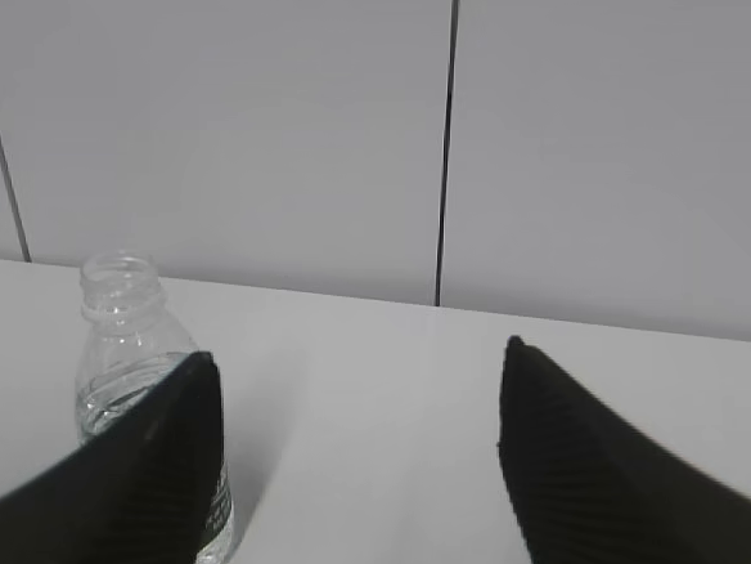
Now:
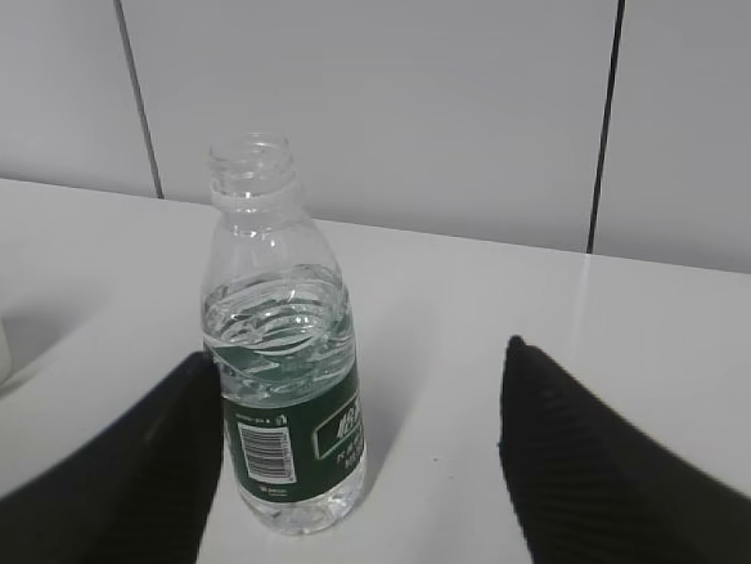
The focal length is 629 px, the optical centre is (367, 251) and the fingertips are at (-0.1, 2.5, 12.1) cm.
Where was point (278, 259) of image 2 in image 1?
[145, 353]
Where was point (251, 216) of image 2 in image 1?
[120, 326]
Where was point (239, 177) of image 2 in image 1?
[109, 295]
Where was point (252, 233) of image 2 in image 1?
[121, 340]
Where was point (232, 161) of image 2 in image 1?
[102, 283]
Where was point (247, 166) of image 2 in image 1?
[116, 287]
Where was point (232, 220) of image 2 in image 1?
[102, 331]
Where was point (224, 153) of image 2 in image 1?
[94, 276]
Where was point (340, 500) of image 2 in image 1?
[211, 557]
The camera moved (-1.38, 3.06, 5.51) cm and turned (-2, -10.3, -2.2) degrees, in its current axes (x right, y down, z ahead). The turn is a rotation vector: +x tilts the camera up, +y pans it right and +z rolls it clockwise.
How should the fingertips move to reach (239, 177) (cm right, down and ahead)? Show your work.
Same point in image 1: (109, 295)
Lens distortion: small
With the camera's turn undone = (109, 295) rotated by (2, 10.3, 2.2) degrees = (233, 264)
Disparity in y = 264 - 177 = 87 px
Pixels from centre = 264 - 251 = 13 px
Depth = (focal length × move down - pixels from centre × move ahead) / disparity = (629 × 3.06 - 13 × 5.51) / 87 = (1924.74 - 71.63) / 87 = 1853.11 / 87 = 21.3 cm
Right of the camera = (x - centre x) × depth / focal length = (239 - 367) × 21.3 / 629 = -4.3 cm
Down from the camera = (y - centre y) × depth / focal length = (177 - 251) × 21.3 / 629 = -2.5 cm
From the fingertips = (right, down, depth) - fingertips = (-4.3, -2.5, 21.3) - (-0.1, 2.5, 12.1) = (-4.2, -5.0, 9.2) cm
Between the fingers? no
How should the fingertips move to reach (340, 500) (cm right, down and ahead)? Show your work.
Same point in image 1: (211, 557)
Lens distortion: small
With the camera's turn undone = (211, 557) rotated by (2, 10.3, 2.2) degrees = (318, 518)
Disparity in x = 318 - 340 = -22 px
Pixels from centre = 318 - 367 = -49 px
Depth = (focal length × move right - pixels from centre × move ahead) / disparity = (629 × (-1.38) - (-49) × 5.51) / (-22) = (-868.02 - (-269.99)) / (-22) = -598.03 / (-22) = 27.2 cm
Right of the camera = (x - centre x) × depth / focal length = (340 - 367) × 27.2 / 629 = -1.2 cm
Down from the camera = (y - centre y) × depth / focal length = (500 - 251) × 27.2 / 629 = 10.8 cm
From the fingertips = (right, down, depth) - fingertips = (-1.2, 10.8, 27.2) - (-0.1, 2.5, 12.1) = (-1.1, 8.3, 15.1) cm
Between the fingers? no
